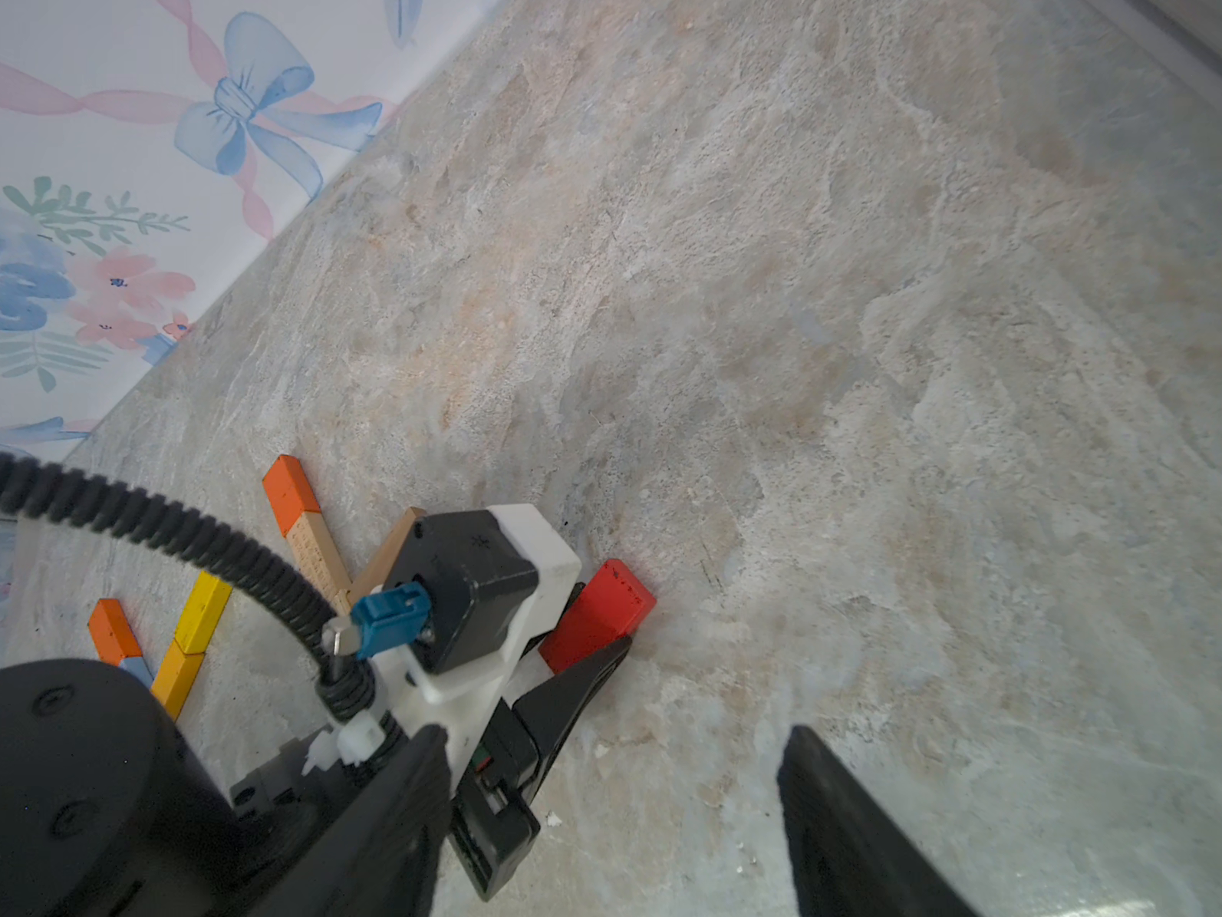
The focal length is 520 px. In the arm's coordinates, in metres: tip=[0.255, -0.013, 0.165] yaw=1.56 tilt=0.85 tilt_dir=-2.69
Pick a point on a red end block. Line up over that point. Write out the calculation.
Red end block: at (614, 605)
Going straight down, the gripper lands at: (781, 675)
Offset right in the picture ~ -0.075 m
Offset up in the picture ~ 0.027 m
Picture right, in the arm's axes = (cos(yaw), sin(yaw)) = (cos(1.56), sin(1.56)) = (0.011, 1.000)
Picture up, in the arm's axes = (-sin(yaw), cos(yaw)) = (-1.000, 0.011)
Move = offset right * picture right + offset up * picture up = -0.075 * (0.011, 1.000) + 0.027 * (-1.000, 0.011) = (-0.028, -0.075) m
Target = tip + move = (0.255, -0.013) + (-0.028, -0.075) = (0.227, -0.088) m
Length of the move = sqrt((-0.028)**2 + (-0.075)**2) = 0.080 m
Lined up before the move (within 0.02 m)? 0.080 >= 0.02, so no
